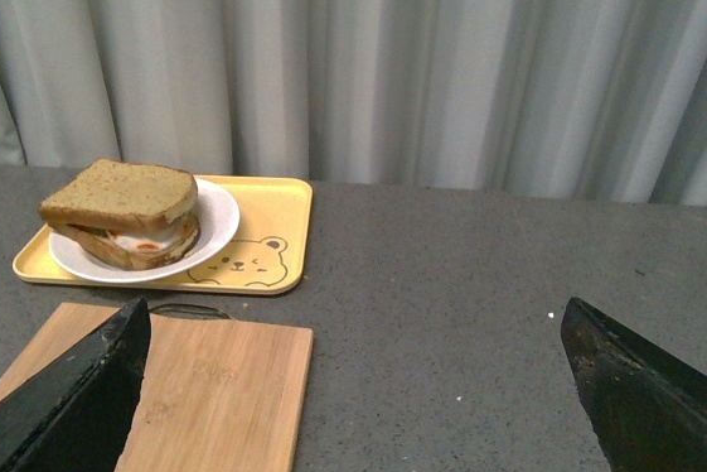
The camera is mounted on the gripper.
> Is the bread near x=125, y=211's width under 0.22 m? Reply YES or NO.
YES
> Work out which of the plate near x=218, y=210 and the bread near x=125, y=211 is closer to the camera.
the bread
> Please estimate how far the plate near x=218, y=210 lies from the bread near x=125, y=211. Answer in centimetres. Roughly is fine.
approx. 12 cm
